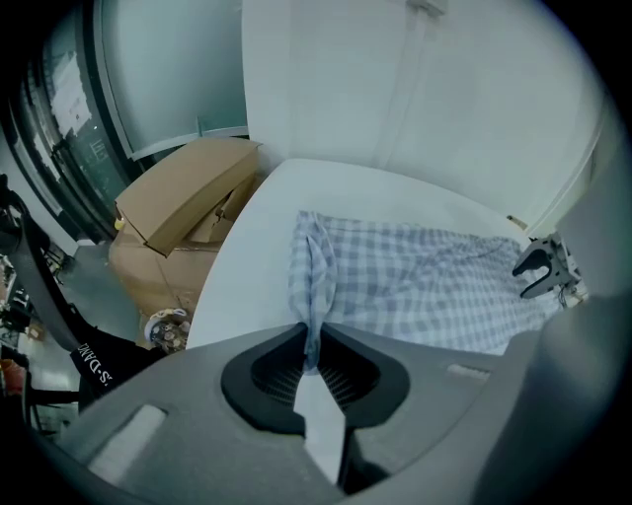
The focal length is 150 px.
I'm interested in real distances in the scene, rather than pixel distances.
Measure how far point (292, 121) and point (395, 216) are from each other. A rough figure will do.

0.31 m

what is distance of point (217, 143) to the camera
A rough figure will do.

0.25 m

depth check: point (395, 216) vs point (337, 146), which is farther

point (337, 146)

Which is nearer to us in this shot, point (223, 150) or point (292, 121)?

point (223, 150)

